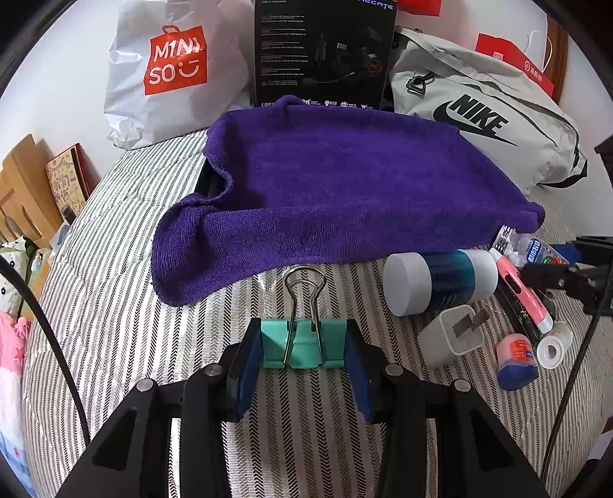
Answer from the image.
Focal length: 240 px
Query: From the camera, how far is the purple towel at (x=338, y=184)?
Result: About 7.7 inches.
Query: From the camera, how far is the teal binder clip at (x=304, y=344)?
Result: About 4.2 inches.
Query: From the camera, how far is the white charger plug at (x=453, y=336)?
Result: About 3.8 inches.
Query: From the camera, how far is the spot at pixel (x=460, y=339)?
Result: About 3.7 inches.
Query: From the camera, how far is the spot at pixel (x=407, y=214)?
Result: About 5.2 inches.
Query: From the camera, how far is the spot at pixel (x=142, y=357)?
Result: About 4.2 inches.
